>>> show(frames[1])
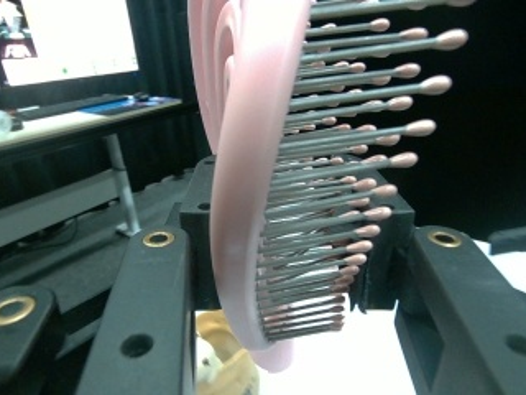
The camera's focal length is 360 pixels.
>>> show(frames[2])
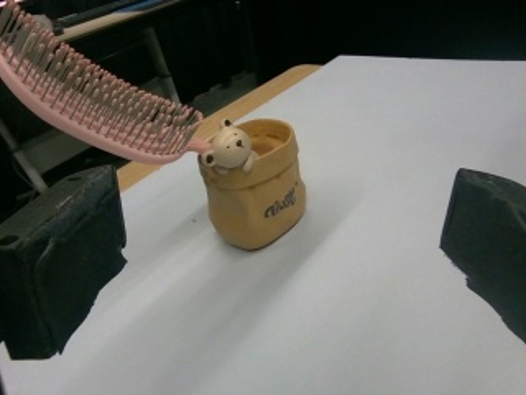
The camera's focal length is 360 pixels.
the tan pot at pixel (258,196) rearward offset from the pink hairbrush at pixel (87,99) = 0.07 m
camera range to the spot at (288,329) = 0.23 m
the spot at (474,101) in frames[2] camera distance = 0.41 m
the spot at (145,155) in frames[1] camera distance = 2.37 m
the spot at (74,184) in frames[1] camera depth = 1.69 m
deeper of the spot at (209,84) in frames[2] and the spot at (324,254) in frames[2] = the spot at (209,84) in frames[2]
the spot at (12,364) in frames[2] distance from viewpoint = 0.25 m
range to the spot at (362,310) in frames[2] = 0.23 m
